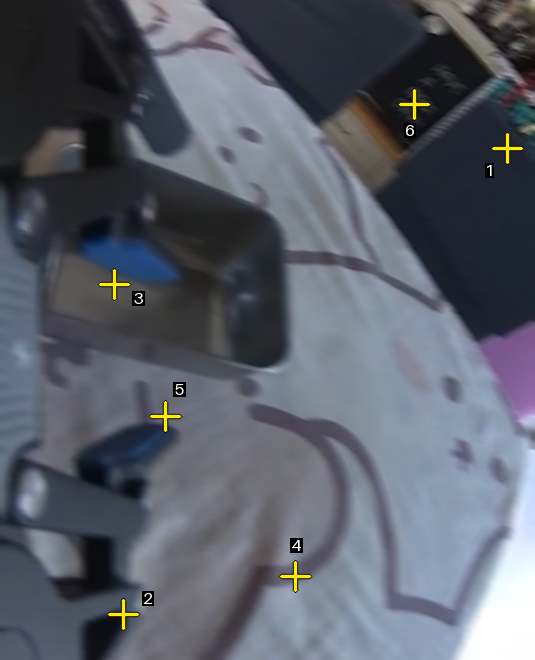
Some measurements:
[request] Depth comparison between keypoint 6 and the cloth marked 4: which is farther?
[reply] Keypoint 6 is the farther one.
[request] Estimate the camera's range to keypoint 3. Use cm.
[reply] Close to 25.8 cm.
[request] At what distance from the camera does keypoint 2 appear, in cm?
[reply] Maybe 7.8 cm.
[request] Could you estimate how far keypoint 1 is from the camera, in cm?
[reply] Roughly 71.8 cm.
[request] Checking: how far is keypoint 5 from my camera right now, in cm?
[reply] 24.0 cm.
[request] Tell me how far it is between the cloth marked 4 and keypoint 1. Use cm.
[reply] Somewhere around 77.7 cm.
